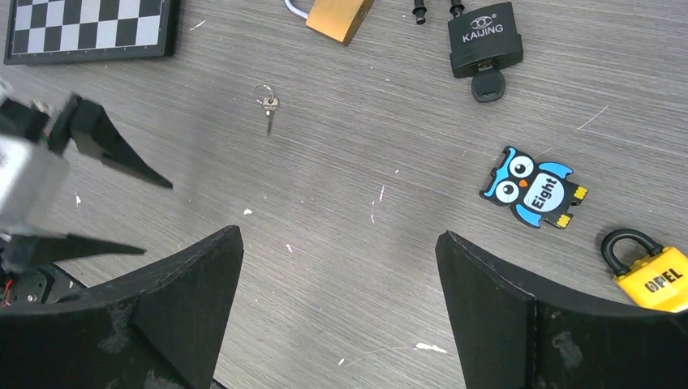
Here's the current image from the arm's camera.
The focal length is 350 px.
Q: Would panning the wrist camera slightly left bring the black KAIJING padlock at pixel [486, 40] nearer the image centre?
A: no
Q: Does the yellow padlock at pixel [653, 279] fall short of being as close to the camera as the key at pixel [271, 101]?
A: no
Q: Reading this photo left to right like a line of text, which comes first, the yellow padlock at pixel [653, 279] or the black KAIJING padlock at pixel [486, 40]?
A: the black KAIJING padlock
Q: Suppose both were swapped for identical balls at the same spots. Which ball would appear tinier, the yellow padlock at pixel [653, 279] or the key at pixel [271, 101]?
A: the key
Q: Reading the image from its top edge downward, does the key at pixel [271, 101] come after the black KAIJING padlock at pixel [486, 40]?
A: yes
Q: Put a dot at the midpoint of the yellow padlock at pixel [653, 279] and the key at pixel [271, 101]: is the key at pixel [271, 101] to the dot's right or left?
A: left
